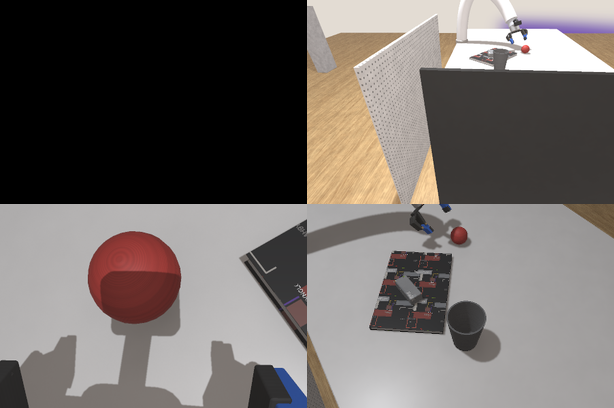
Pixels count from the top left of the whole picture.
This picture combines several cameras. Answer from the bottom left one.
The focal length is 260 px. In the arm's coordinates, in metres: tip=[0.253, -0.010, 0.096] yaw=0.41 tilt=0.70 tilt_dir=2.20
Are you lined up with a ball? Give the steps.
Ball: at (134, 277)
Spot straight below the gripper: (167, 384)
Offset right in the picture ≈ -0.008 m
Offset up in the picture ≈ 0.047 m
Picture right, in the arm's axes = (cos(yaw), sin(yaw)) = (cos(0.41), sin(0.41)) = (0.917, 0.399)
Picture up, in the arm's axes = (-sin(yaw), cos(yaw)) = (-0.399, 0.917)
Move = offset right * picture right + offset up * picture up = -0.008 * (0.917, 0.399) + 0.047 * (-0.399, 0.917) = (-0.026, 0.040) m
New position = tip + move = (0.253, -0.010) + (-0.026, 0.040) = (0.227, 0.030) m
Length of the move = sqrt((-0.026)^2 + 0.040^2) = 0.048 m
Lined up (within 0.02 m)? 0.048 >= 0.02, so no
